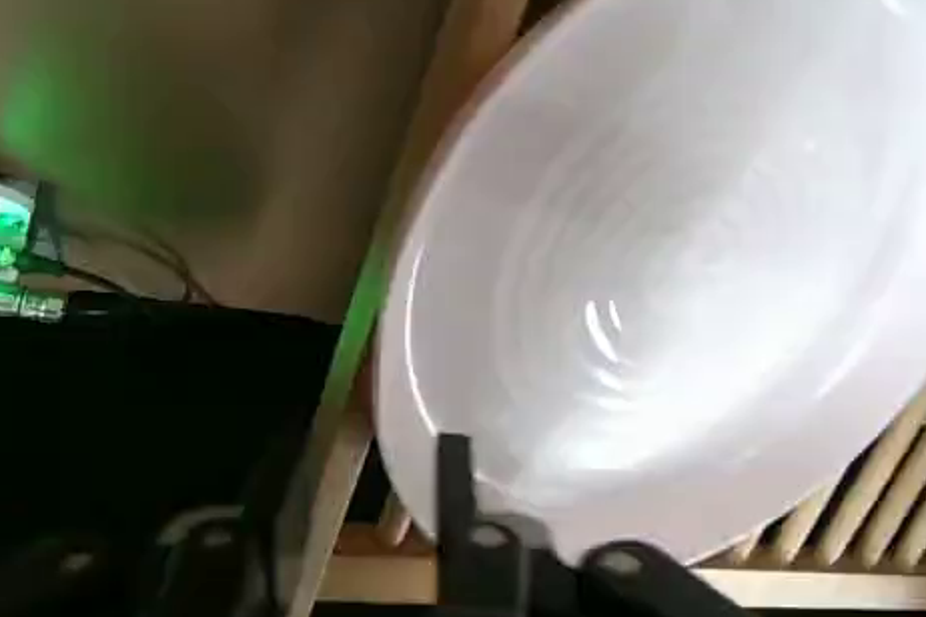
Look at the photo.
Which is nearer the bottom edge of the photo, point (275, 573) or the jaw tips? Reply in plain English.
Point (275, 573) is nearer the bottom of the photo than the jaw tips.
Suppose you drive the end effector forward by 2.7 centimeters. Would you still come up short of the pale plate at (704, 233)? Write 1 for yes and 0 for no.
1
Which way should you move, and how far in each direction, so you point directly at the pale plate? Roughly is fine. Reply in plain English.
To point right at the pale plate, I need to shift 9 centimeters right and 4 centimeters up.
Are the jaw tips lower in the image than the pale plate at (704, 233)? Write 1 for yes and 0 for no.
1.
